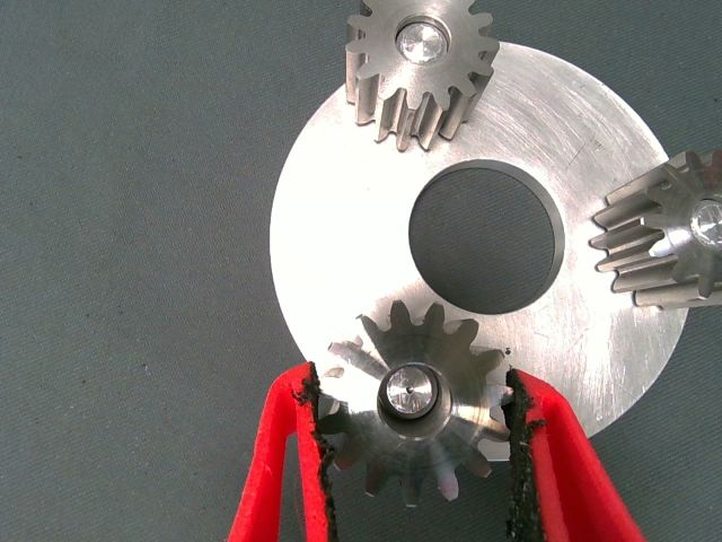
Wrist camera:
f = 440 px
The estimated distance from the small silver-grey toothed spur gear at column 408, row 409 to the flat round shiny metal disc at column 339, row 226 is 7 cm.
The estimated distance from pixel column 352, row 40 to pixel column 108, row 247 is 10 cm.
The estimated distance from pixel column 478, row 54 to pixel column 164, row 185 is 10 cm.
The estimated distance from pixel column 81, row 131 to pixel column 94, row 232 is 3 cm.
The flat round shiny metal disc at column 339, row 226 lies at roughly 14 cm from the camera.
